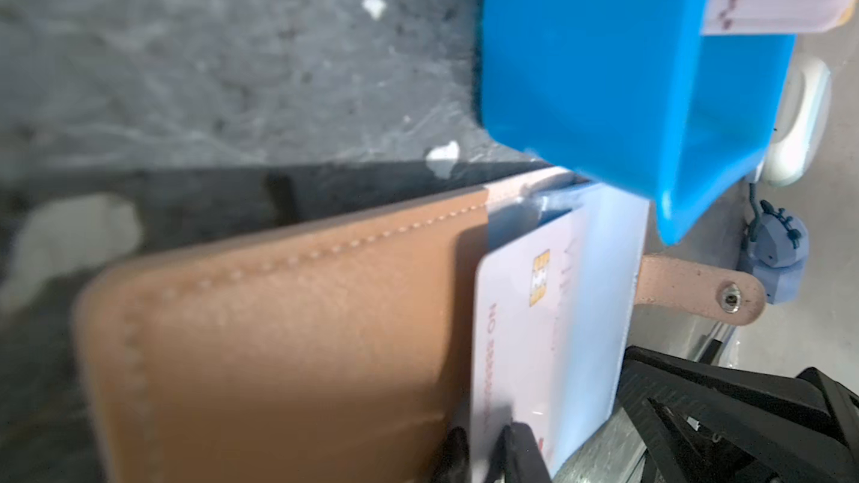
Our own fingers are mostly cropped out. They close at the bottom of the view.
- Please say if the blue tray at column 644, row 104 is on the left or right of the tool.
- Right.
